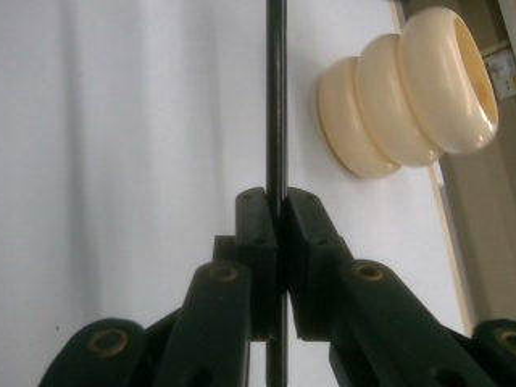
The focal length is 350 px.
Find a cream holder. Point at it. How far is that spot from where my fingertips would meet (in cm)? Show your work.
Where the fingertips would meet: pixel (269, 213), depth ~ 11.2 cm
Cream holder: pixel (407, 100), depth ~ 22.3 cm
Ahead = object depth - fingertip depth = 22.3 - 11.2 = 11.1 cm
Right of the fingertips ~ 9.7 cm
Down from the fingertips ~ -6.6 cm
Total distance = sqrt(ahead**2 + right**2 + down**2) = sqrt(11.1**2 + 9.7**2 + (-6.6)**2) = 16.2 cm
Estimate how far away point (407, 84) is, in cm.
21.9
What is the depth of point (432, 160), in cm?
25.3
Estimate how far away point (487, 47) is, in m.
1.301
